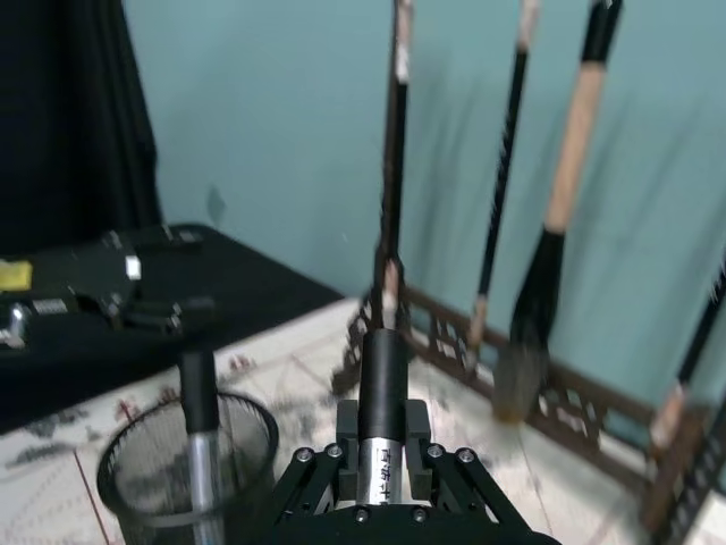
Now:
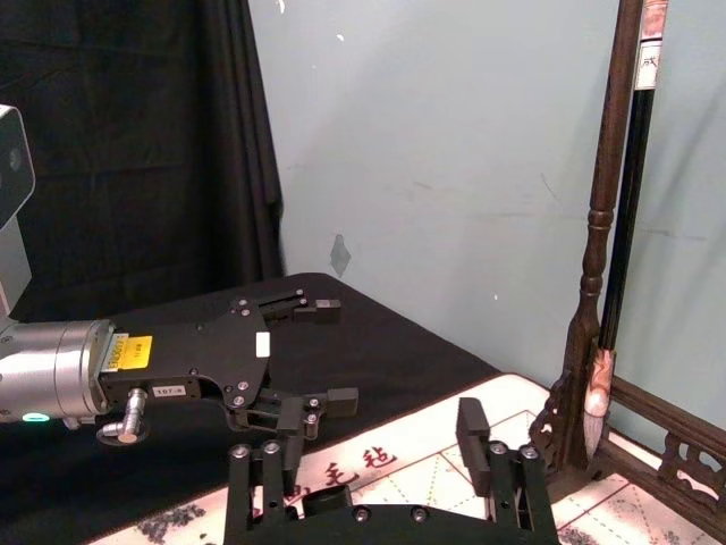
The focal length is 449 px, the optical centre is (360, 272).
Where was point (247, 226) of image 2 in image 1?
[119, 175]
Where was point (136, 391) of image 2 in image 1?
[18, 304]
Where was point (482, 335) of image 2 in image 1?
[334, 269]
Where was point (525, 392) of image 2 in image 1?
hidden
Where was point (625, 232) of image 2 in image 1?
[398, 179]
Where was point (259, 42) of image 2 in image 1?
out of view
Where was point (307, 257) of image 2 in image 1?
[184, 205]
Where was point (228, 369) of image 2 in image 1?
[102, 285]
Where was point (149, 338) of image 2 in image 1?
[28, 264]
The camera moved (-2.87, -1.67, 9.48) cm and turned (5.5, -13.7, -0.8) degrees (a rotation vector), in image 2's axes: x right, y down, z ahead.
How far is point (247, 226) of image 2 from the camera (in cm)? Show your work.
In image 1: (119, 175)
Lens distortion: small
With the camera's turn undone = (119, 175) rotated by (-5.5, 13.7, 0.8) degrees = (247, 224)
Parallax in y = 224 - 226 = -2 px, too small to triangulate
Depth ≈ 93.3 cm
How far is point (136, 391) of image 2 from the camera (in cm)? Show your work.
In image 1: (18, 304)
Lens distortion: small
With the camera's turn undone = (18, 304) rotated by (-5.5, 13.7, 0.8) degrees = (161, 337)
Parallax in y = 337 - 391 = -54 px
Pixels from centre = 337 - 272 = 65 px
Depth = (focal length * move down - pixels from centre * move ahead) / parallax = (449 * (-1.67) - 65 * 9.48) / (-54) = (-749.83 - 616.2) / (-54) = -1366.03 / (-54) = 25.3 cm
